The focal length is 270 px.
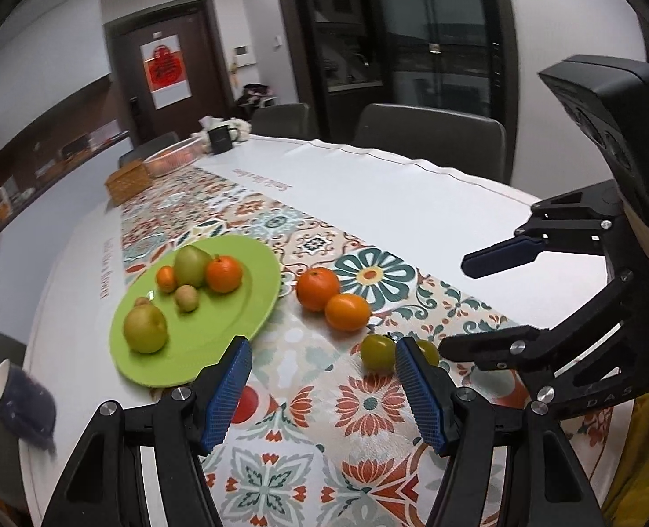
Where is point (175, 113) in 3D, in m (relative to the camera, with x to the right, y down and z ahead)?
(-1.299, -1.329, 1.837)

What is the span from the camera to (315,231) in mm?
358

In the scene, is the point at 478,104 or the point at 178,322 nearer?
the point at 178,322

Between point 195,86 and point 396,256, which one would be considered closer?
point 396,256

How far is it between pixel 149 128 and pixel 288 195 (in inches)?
86.16

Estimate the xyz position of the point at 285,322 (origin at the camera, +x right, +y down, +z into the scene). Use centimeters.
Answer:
(-3.7, 5.5, 24.6)

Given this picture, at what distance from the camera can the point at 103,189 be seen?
4.532ft

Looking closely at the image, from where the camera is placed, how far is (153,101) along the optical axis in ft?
5.416

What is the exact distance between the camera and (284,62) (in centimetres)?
165.8

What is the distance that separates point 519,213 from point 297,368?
385 mm

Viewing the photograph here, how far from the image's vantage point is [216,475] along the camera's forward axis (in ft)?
0.455

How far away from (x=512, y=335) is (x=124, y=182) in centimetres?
101.5

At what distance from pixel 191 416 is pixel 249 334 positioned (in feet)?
0.489

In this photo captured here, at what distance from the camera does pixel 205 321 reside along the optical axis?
9.97 inches

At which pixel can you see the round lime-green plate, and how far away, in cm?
(238,325), 23.2 cm

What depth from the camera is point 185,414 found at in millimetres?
66

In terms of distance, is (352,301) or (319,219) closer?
(352,301)

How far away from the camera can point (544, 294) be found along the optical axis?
0.214m
